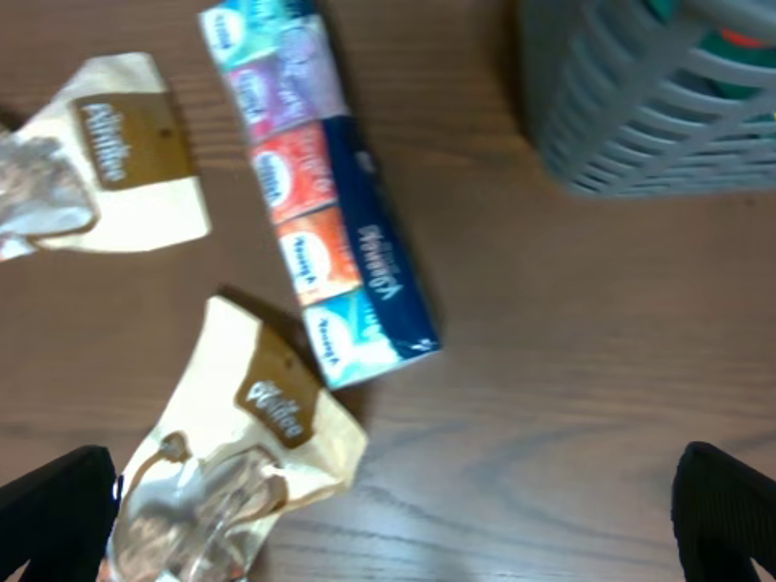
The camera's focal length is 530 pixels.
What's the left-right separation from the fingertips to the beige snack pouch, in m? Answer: Left by 0.081 metres.
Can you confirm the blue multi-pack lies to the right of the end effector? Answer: No.
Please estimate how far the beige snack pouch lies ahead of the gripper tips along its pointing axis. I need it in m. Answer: 0.185 metres.
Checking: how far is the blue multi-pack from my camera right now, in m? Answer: 0.317 metres.
